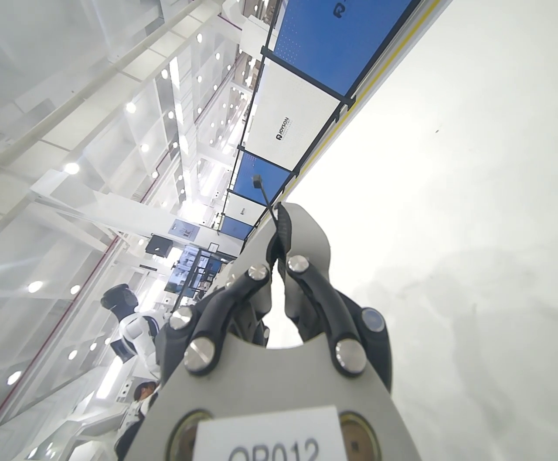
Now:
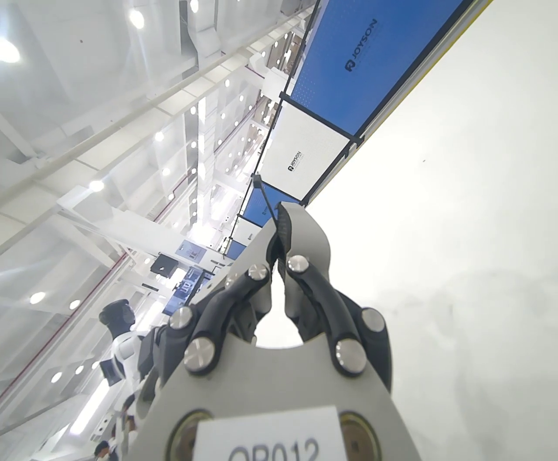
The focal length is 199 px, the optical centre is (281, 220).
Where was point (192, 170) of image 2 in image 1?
[174, 144]
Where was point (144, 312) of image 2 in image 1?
[147, 290]
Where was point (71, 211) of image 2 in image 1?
[49, 197]
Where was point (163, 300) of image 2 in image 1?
[163, 278]
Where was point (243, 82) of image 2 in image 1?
[218, 36]
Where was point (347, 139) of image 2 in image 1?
[337, 101]
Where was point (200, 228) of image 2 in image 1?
[191, 205]
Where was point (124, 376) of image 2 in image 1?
[135, 352]
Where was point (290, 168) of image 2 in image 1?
[278, 137]
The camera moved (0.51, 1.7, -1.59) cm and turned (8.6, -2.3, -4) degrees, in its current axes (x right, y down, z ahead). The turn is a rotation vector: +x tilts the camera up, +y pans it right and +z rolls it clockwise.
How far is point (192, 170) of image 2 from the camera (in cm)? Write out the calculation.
Match in image 1: (174, 144)
Lens distortion: small
Corrected for the turn = (174, 144) rotated by (-8.6, 2.3, 4) degrees = (193, 171)
Parallax in x = 193 - 192 = 1 px, too small to triangulate
Depth: about 705.0 cm
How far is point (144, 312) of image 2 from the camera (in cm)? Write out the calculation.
Match in image 1: (147, 290)
Lens distortion: small
Corrected for the turn = (147, 290) rotated by (-8.6, 2.3, 4) degrees = (145, 313)
Parallax in x = 145 - 144 = 1 px, too small to triangulate
Depth: about 600.4 cm
